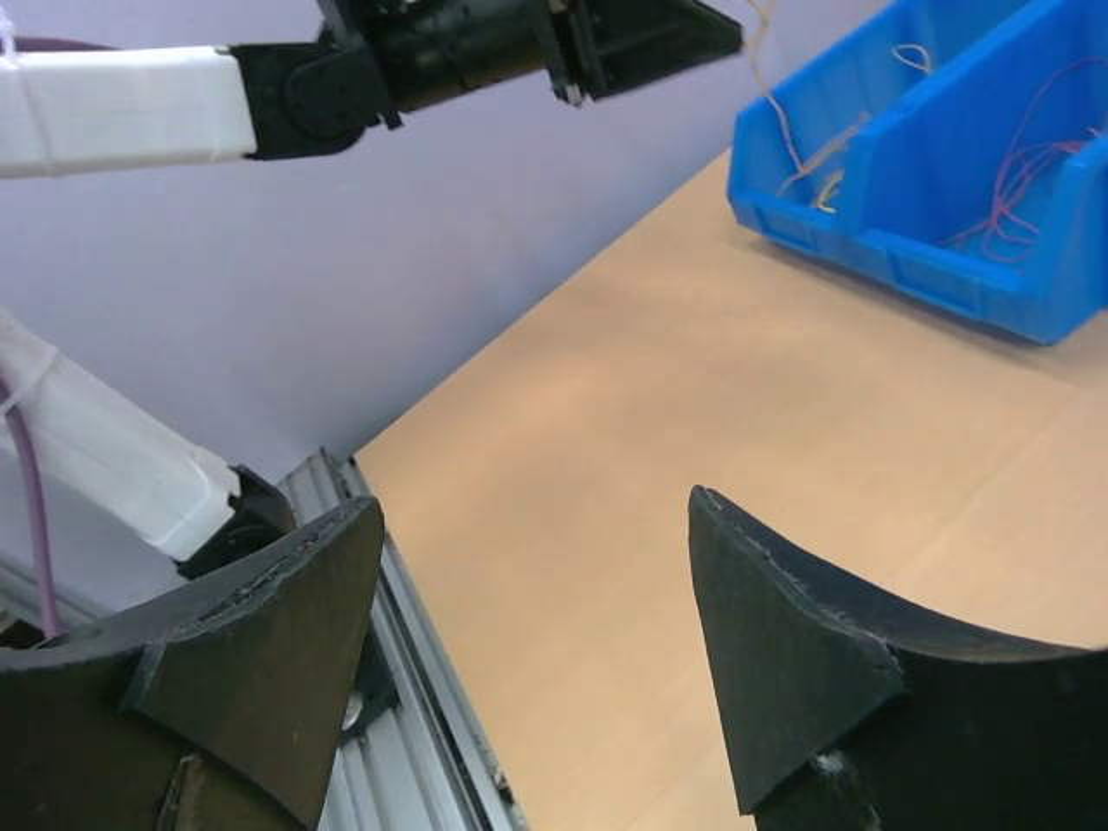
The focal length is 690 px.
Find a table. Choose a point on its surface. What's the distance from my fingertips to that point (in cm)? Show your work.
Where the fingertips would meet: at (533, 508), depth ≈ 14.9 cm
Table: at (693, 399), depth ≈ 52.3 cm
Ahead = object depth - fingertip depth = 52.3 - 14.9 = 37.4 cm
Right of the fingertips ≈ 10.9 cm
Down from the fingertips ≈ -3.5 cm
Total distance = sqrt(ahead^2 + right^2 + down^2) = sqrt(37.4^2 + 10.9^2 + (-3.5)^2) = 39.1 cm
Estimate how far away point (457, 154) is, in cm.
71.9
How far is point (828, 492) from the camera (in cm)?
40.4
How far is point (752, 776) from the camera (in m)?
0.10
